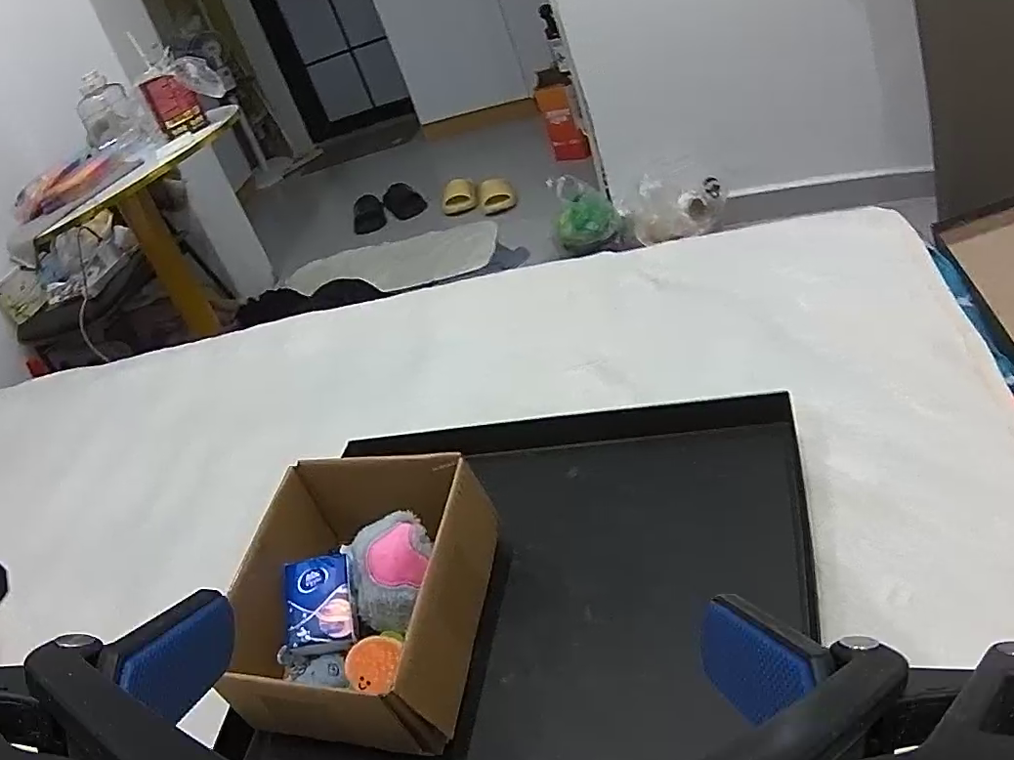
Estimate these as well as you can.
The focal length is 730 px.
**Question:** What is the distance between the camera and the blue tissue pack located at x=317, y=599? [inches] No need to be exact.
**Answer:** 19 in

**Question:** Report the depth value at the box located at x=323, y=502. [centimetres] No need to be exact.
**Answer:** 54 cm

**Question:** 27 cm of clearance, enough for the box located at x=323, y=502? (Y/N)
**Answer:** Y

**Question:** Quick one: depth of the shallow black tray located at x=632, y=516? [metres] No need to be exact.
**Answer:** 0.50 m

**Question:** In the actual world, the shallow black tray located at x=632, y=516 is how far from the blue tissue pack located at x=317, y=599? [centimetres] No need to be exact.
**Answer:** 22 cm

